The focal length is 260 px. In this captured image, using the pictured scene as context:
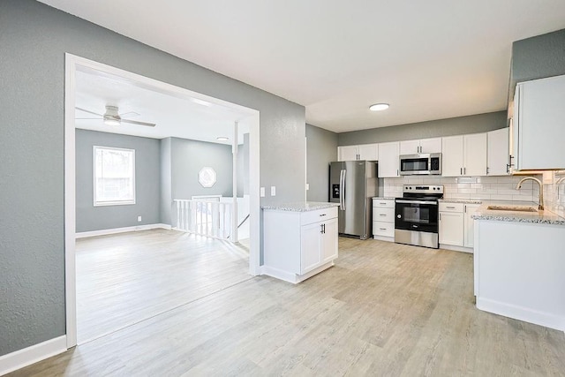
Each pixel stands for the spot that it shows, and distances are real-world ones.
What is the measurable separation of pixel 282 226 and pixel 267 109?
1598 mm

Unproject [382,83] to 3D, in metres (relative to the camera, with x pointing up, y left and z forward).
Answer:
(1.32, -1.26, 3.33)

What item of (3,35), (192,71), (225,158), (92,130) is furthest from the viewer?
(225,158)

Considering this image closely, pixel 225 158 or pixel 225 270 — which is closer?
pixel 225 270

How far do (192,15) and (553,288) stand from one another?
3.65 metres

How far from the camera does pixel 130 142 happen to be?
6859 mm

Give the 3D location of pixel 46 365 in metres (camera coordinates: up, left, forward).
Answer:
(-1.19, 1.59, 1.78)

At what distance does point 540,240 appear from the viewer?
7.47ft

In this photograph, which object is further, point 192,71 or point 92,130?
point 92,130

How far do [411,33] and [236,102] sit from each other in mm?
1925

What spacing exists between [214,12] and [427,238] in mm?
4952

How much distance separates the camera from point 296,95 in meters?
3.77

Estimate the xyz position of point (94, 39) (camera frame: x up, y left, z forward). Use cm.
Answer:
(117, 147, 208)

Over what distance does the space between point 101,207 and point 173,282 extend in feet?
14.3

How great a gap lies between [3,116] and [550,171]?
187 inches

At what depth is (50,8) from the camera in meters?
1.87

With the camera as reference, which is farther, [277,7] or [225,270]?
[225,270]

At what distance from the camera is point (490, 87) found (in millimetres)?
3461

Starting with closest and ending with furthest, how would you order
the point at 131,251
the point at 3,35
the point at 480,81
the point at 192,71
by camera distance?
the point at 3,35
the point at 192,71
the point at 480,81
the point at 131,251

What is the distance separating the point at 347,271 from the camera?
3.67 m

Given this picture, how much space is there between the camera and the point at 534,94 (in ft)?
7.34

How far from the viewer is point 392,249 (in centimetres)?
486

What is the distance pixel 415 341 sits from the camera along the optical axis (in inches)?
80.7
